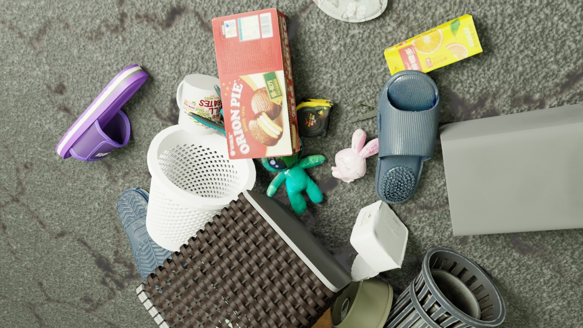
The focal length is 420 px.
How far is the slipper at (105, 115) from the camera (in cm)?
82.7
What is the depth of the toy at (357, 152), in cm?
76.2
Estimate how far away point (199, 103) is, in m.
0.74
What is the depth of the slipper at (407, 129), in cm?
69.5
